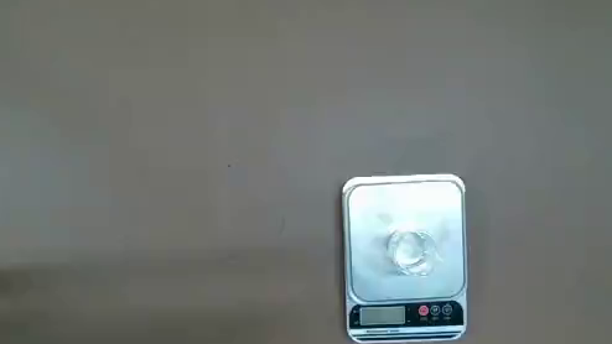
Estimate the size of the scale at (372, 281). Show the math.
True span ≈ 20.4 cm
Edge pixels: (402, 176), (408, 341)
Span in pixels = √((408 - 402)² + (341 - 176)²) = 165 px
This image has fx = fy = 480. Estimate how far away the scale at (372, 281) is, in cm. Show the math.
Distance = focal length · true span / span in pixels = 480 · 20.4 / 165 = 59.3 cm
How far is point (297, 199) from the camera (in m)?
0.60
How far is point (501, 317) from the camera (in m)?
0.60
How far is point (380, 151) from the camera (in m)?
0.59
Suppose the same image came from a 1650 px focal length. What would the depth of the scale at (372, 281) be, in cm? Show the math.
Distance = focal length · true span / span in pixels = 1650 · 20.4 / 165 = 204.0 cm
